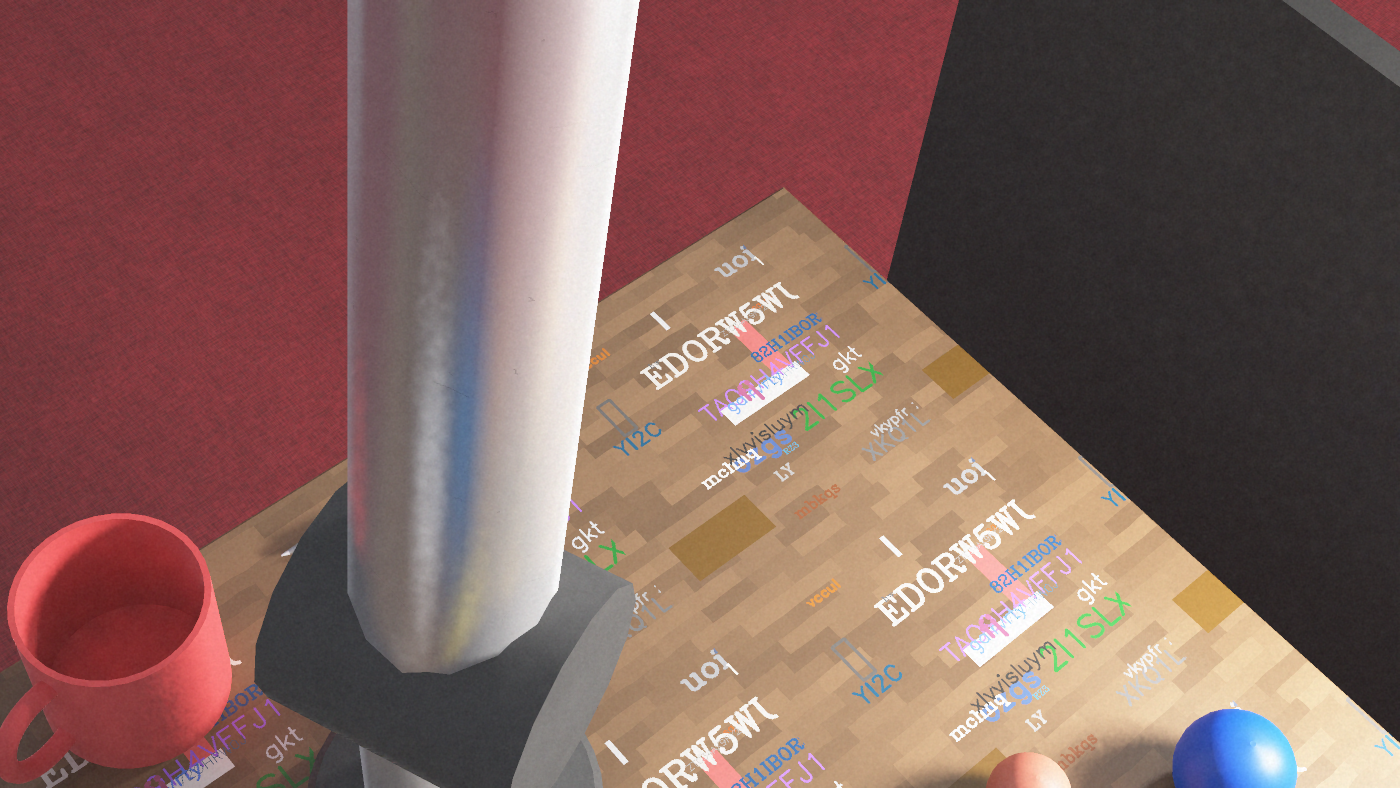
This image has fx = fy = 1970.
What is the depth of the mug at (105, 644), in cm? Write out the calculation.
Physical size ~ 11.6 cm
Endpoints: (88, 518), (122, 768)
Size in the image = sqrt((122 - 88)**2 + (768 - 518)**2) = 252 px
Depth = focal length * physical size / size in the image = 1970 * 11.6 / 252 = 90.7 cm
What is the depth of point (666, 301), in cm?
109.4
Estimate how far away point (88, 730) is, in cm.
87.9
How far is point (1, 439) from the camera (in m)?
1.773
